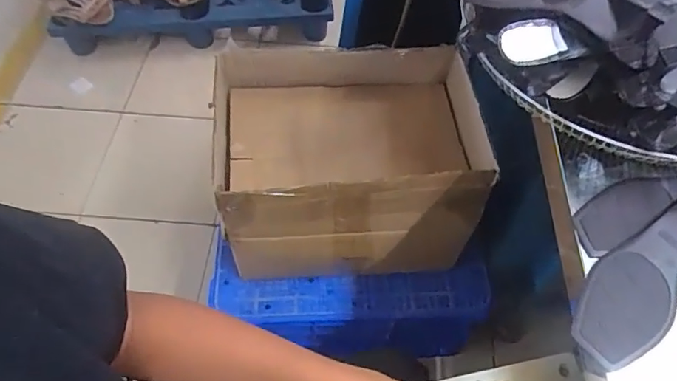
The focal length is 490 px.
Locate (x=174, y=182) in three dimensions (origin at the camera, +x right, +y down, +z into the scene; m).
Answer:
(-0.557, -0.026, 1.674)

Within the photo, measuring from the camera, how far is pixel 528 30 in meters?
0.504

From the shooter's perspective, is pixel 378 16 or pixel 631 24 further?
pixel 378 16

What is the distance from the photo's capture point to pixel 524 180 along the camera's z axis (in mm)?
937

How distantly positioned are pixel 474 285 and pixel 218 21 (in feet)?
4.207

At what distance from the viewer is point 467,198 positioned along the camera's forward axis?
2.734 feet

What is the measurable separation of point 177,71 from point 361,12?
89.3 cm

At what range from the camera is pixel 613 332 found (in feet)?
1.509

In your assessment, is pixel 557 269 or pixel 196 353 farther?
pixel 557 269

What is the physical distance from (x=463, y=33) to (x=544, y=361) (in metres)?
0.388

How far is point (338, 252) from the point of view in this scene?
2.962 feet

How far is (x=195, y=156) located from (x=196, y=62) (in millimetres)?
351

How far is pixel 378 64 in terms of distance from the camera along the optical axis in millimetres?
918

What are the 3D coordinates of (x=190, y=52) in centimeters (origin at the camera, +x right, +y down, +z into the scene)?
(-53.9, -50.1, 178.7)

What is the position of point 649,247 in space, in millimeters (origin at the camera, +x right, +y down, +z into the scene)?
(314, 58, 498)

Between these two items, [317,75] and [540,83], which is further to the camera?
[317,75]

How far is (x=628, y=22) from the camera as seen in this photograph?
0.489 meters

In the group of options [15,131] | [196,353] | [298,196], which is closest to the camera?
[196,353]

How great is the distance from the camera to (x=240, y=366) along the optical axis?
0.389 m

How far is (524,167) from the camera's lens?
919 millimetres

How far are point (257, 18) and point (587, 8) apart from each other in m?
1.397

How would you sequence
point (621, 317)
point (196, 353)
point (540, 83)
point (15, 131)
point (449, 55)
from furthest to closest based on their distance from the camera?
point (15, 131), point (449, 55), point (540, 83), point (621, 317), point (196, 353)

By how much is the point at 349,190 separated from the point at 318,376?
415 millimetres
